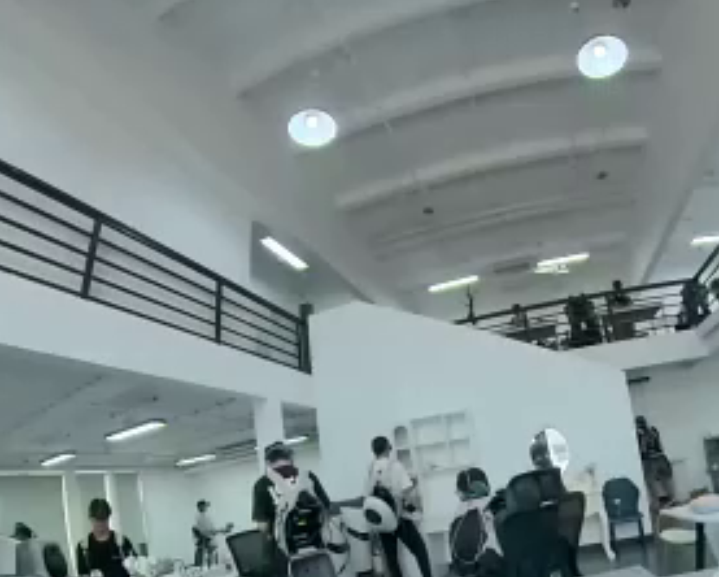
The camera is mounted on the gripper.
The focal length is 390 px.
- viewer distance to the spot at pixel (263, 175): 5.85 m.
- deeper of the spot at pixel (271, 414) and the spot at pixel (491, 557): The spot at pixel (271, 414).
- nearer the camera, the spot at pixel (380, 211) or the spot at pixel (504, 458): The spot at pixel (504, 458).
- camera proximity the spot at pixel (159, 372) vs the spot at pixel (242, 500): The spot at pixel (159, 372).
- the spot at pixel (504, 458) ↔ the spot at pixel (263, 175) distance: 4.88 m.
